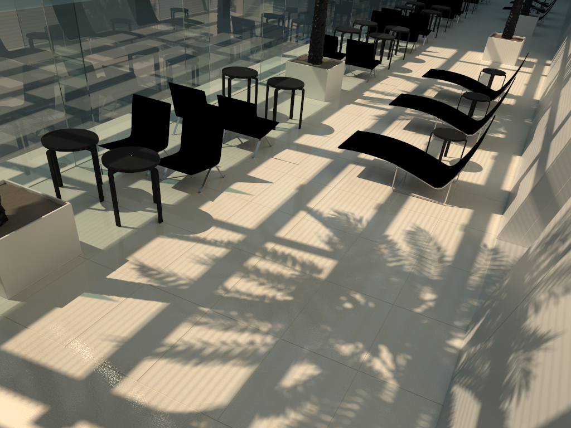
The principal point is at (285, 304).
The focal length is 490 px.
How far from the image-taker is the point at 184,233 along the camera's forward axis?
20.0ft

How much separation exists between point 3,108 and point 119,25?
7.47ft

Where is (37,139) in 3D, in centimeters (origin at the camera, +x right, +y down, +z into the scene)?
(-333, -221, 653)

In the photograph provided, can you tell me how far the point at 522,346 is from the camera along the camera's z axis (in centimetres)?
320

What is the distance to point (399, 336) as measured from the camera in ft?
16.2

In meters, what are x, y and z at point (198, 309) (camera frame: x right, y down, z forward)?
(-0.90, 0.05, 5.01)

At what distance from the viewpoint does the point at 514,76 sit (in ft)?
34.3

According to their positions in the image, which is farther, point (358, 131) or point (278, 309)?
point (358, 131)

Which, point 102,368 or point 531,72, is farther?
point 531,72

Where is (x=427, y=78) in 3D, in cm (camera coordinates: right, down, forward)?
(376, -598, 1288)

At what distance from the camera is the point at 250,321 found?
4929mm

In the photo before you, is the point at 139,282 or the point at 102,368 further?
the point at 139,282

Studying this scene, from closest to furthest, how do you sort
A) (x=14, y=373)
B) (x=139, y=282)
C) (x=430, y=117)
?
(x=14, y=373)
(x=139, y=282)
(x=430, y=117)

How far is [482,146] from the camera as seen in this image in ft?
30.6

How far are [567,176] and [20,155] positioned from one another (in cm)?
689

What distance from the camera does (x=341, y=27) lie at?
13.3 meters

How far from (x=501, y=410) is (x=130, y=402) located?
9.26 feet

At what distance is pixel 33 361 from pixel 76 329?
0.50 m

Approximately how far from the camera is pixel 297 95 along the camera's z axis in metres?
10.8

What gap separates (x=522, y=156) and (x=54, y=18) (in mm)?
7813

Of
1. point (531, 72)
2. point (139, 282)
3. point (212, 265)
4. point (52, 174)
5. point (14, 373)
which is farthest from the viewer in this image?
point (531, 72)

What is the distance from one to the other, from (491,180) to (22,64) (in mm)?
7071

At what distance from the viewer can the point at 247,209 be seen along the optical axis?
264 inches
